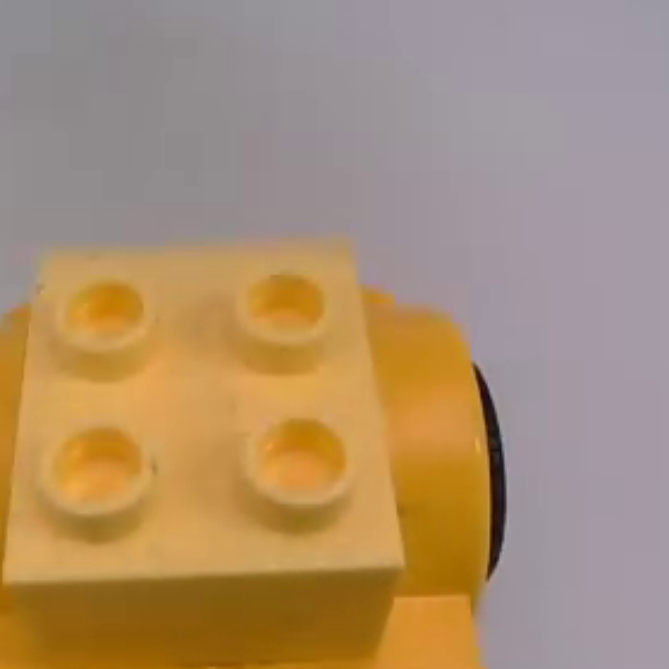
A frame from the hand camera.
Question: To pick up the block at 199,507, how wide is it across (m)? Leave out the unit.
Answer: 0.031

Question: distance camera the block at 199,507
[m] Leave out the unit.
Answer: 0.076

